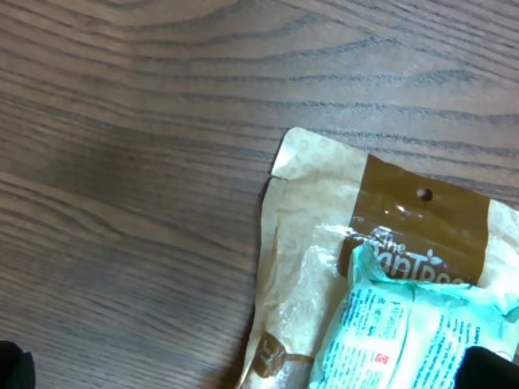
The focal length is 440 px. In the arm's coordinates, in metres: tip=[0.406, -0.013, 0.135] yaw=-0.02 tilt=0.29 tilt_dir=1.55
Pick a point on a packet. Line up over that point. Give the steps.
Packet: at (448, 237)
Where the gripper would land: (234, 232)
Error right in the image ≈ 0.104 m
Error up in the image ≈ 0.004 m
Image right, in the arm's axes = (cos(yaw), sin(yaw)) = (cos(-0.02), sin(-0.02)) = (1.000, -0.020)
Image up, in the arm's axes = (-sin(yaw), cos(yaw)) = (0.020, 1.000)
Move = error right × image right + error up × image up = 0.104 × (1.000, -0.020) + 0.004 × (0.020, 1.000) = (0.104, 0.002) m
Goal = tip + move = (0.406, -0.013) + (0.104, 0.002) = (0.510, -0.011) m
Distance to move = √(0.104² + 0.002²) = 0.104 m
Lined up to begin with (within 0.02 m)? 0.104 ≥ 0.02, so no
